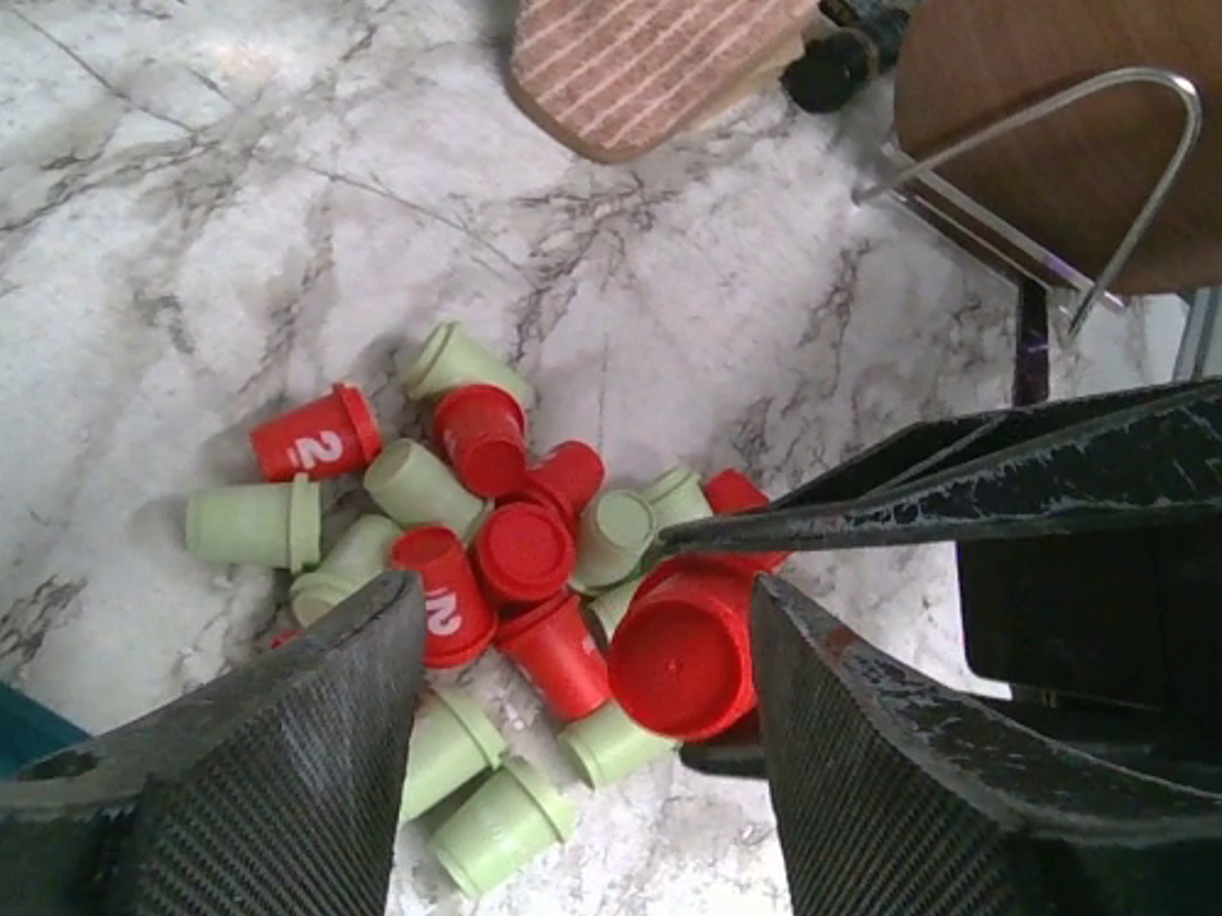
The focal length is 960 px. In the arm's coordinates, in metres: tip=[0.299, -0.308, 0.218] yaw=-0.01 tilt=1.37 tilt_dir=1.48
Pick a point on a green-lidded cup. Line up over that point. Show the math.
Green-lidded cup: pixel (515, 816)
Going straight down, the gripper lands at: (354, 795)
Offset right in the picture ≈ 0.049 m
Offset up in the picture ≈ -0.009 m
Picture right, in the arm's axes = (cos(yaw), sin(yaw)) = (cos(-0.01), sin(-0.01)) = (1.000, -0.010)
Picture up, in the arm's axes = (-sin(yaw), cos(yaw)) = (0.010, 1.000)
Move = offset right · picture right + offset up · picture up = 0.049 · (1.000, -0.010) + (-0.009) · (0.010, 1.000) = (0.049, -0.009) m
New position = tip + move = (0.299, -0.308) + (0.049, -0.009) = (0.348, -0.317) m
Length of the move = √(0.049² + (-0.009)²) = 0.050 m
Lined up before moving (within 0.02 m)? 0.050 ≥ 0.02, so no
